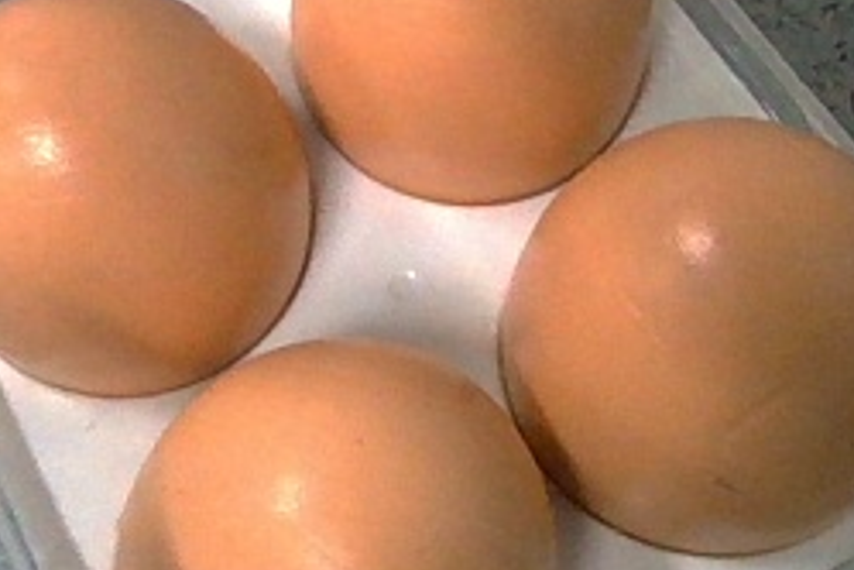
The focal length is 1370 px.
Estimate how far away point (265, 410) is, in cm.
11.8
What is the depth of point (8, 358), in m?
0.139
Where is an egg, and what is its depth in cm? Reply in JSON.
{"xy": [718, 317], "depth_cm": 11.9}
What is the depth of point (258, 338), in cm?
14.5
